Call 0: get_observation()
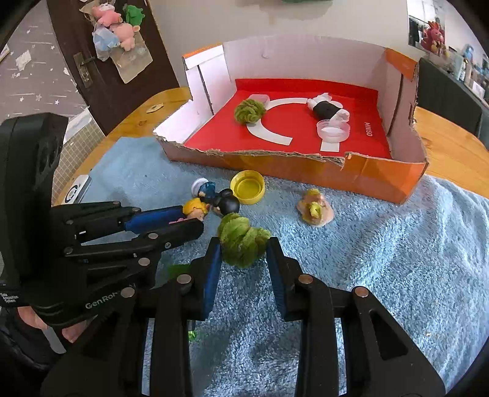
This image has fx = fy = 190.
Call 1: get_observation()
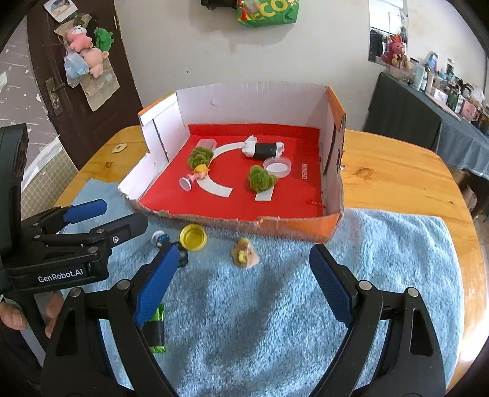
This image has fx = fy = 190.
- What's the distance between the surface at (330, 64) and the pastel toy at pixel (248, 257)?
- approx 121.6 centimeters
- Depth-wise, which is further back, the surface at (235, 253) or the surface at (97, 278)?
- That would be the surface at (235, 253).
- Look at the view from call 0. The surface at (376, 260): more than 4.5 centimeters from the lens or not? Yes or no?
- Yes
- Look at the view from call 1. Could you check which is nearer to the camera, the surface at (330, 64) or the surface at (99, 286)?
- It's the surface at (99, 286).
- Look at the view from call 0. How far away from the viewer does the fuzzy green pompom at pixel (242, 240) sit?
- It's roughly 11.4 centimeters from the lens.
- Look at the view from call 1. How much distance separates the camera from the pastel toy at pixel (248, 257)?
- The camera is 17.8 centimeters from the pastel toy at pixel (248, 257).
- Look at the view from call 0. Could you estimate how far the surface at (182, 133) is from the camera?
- About 24.3 centimeters.
